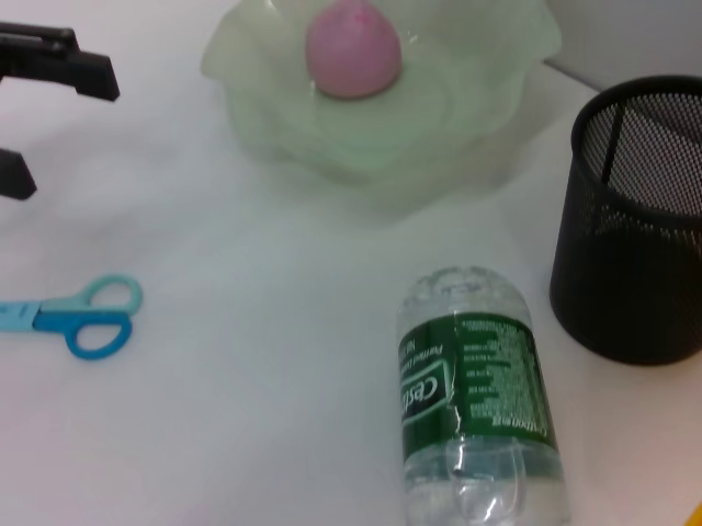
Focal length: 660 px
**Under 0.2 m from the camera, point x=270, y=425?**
no

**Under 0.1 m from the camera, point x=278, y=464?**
no

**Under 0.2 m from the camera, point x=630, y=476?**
no

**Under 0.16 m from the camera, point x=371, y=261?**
no

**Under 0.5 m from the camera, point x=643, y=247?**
yes

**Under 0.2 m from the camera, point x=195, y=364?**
no

